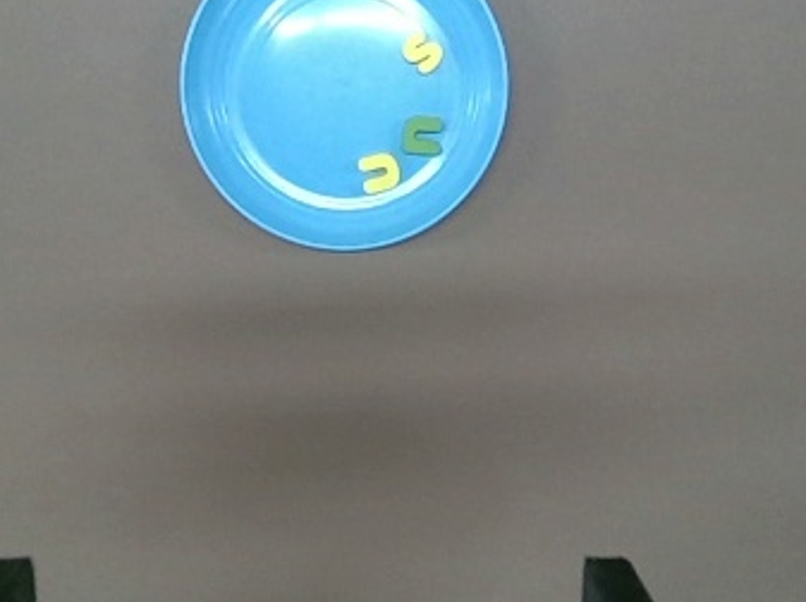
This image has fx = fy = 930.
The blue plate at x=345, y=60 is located 440 mm from the end effector's fingertips.
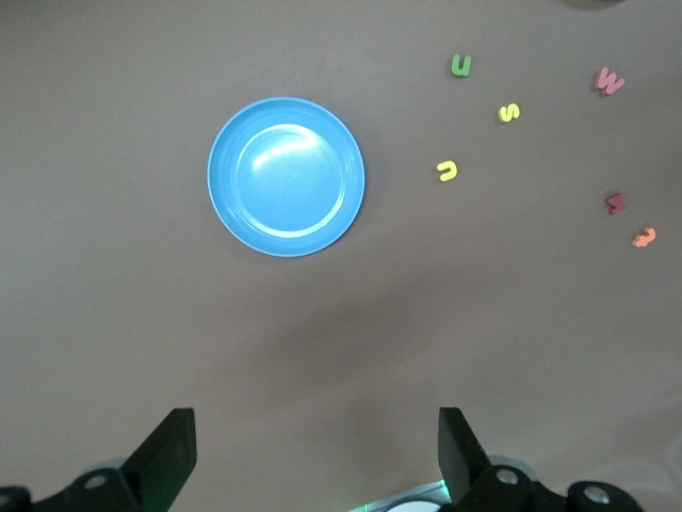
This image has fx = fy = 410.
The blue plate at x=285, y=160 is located 419 mm from the end effector's fingertips.
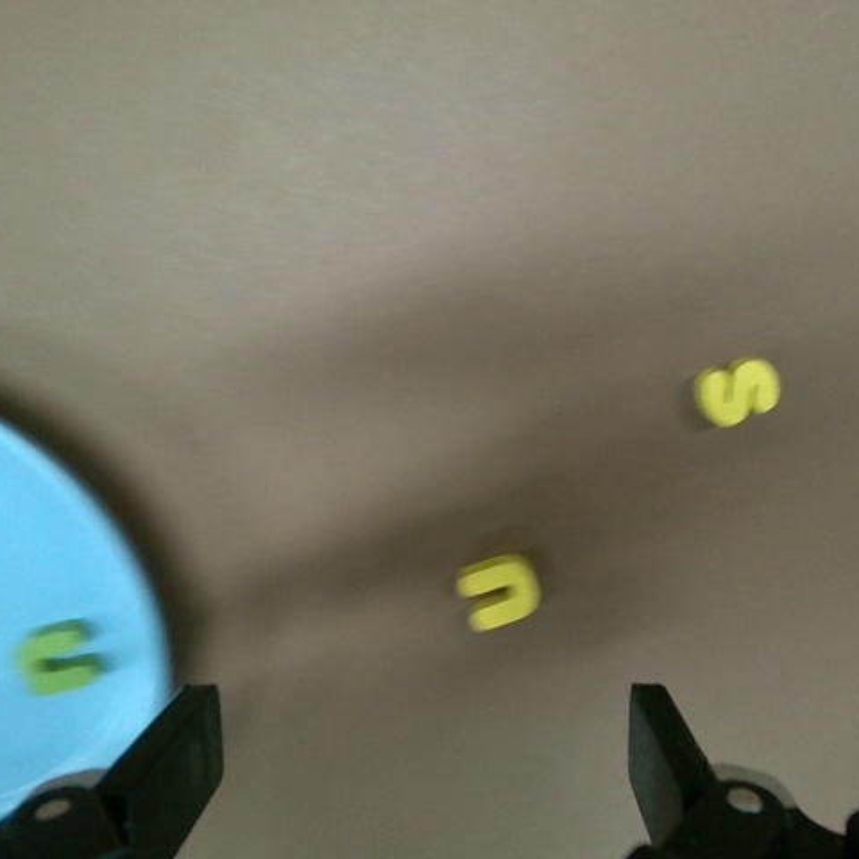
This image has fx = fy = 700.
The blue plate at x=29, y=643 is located 161 mm from the end effector's fingertips.
